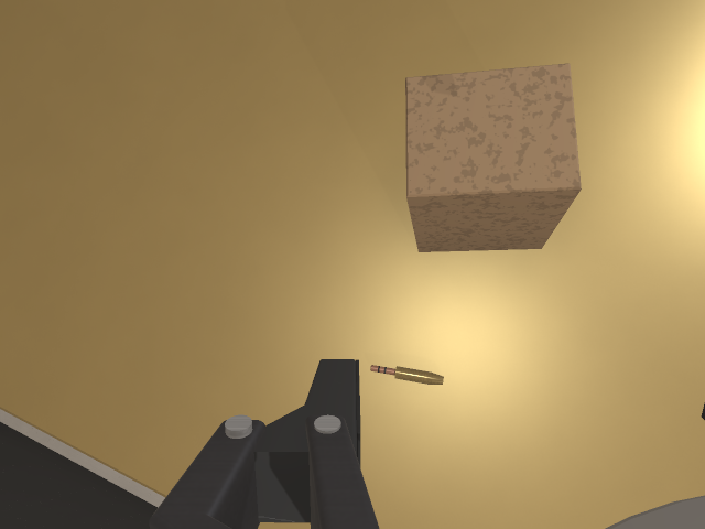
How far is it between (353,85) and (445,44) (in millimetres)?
64

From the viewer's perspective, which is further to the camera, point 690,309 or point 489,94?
point 690,309

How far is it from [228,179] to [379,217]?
4.04 inches

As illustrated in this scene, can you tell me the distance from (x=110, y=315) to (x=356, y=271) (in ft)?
0.52

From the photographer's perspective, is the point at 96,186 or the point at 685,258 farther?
the point at 96,186

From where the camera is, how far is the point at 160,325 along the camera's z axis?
0.32 m

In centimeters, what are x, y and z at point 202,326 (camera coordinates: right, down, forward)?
(-9.1, 3.8, 31.5)

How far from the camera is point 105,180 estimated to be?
1.153 ft

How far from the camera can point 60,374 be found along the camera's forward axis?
32.4cm

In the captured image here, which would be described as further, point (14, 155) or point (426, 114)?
point (14, 155)

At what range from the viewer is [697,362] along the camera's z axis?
0.26 meters

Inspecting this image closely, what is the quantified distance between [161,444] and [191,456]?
0.02m

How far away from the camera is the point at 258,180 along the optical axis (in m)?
0.33

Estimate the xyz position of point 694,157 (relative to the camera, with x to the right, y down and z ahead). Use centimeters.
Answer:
(18.8, -5.9, 28.6)

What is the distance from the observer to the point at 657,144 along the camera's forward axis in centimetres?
29.2

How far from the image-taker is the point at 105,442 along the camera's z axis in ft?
1.01

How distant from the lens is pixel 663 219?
282 mm

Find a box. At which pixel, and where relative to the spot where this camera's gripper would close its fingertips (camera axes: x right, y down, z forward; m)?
[490,158], offset (0.015, -0.071, 0.093)

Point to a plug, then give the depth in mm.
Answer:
(410,375), 280 mm
